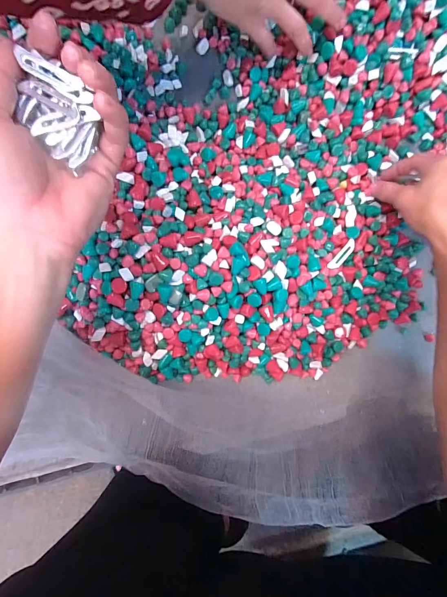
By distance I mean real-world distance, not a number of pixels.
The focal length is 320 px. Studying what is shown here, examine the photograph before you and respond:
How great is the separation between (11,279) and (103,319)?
0.500 ft

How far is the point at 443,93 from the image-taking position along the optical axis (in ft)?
1.14

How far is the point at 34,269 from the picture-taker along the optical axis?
0.572 feet

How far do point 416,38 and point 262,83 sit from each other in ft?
0.53

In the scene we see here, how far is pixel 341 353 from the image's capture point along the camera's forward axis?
37.4 cm

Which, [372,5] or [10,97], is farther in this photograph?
[372,5]

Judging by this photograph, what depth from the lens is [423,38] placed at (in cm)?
33.1

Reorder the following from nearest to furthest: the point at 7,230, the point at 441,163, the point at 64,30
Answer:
the point at 7,230 → the point at 441,163 → the point at 64,30

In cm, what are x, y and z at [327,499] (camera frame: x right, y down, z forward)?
(10.4, 20.0, 32.2)

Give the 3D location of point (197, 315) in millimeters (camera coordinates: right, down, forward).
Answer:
(-26, 16, 322)

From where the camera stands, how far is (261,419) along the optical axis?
1.245ft

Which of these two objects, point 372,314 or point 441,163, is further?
point 372,314

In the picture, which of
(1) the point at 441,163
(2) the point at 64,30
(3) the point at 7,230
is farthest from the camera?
(2) the point at 64,30

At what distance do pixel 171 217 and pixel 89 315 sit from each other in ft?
0.42

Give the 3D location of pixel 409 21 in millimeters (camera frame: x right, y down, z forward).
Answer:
(186, -276, 322)

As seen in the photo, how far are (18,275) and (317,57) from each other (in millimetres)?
375

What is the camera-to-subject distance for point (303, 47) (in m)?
0.33

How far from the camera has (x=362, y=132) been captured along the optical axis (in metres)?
0.37

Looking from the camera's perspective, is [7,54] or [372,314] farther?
[372,314]

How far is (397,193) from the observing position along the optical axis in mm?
318

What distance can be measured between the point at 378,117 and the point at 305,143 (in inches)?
3.48

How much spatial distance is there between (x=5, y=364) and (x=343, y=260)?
30.8 centimetres

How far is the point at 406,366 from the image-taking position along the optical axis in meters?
0.38
